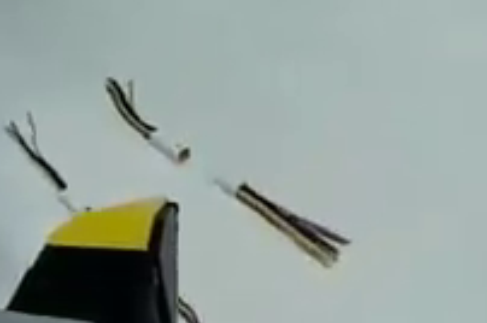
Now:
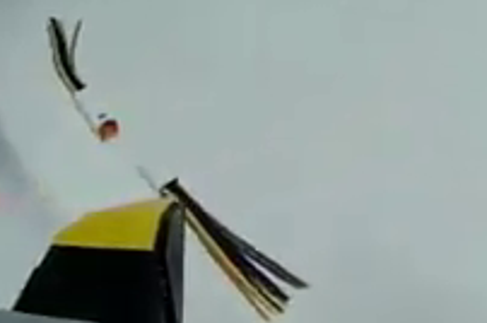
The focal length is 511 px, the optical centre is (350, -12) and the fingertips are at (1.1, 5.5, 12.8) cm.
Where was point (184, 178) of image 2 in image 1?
[247, 183]
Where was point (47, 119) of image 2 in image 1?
[125, 159]
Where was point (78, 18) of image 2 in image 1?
[128, 77]
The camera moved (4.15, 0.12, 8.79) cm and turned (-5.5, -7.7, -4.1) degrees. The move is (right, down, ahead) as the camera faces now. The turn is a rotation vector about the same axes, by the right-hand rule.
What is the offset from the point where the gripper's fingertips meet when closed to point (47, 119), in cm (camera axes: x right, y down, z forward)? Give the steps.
Same point in image 1: (125, 159)
Lens distortion: too large to triangulate
Estimated depth: about 20.1 cm
Right of the camera: about -14.1 cm
Down from the camera: about 6.1 cm
From the fingertips = (right, down, depth) - fingertips = (-14.1, 6.1, 20.1) - (1.1, 5.5, 12.8) = (-15.2, 0.6, 7.3) cm
Would the fingertips close on that exact spot? no
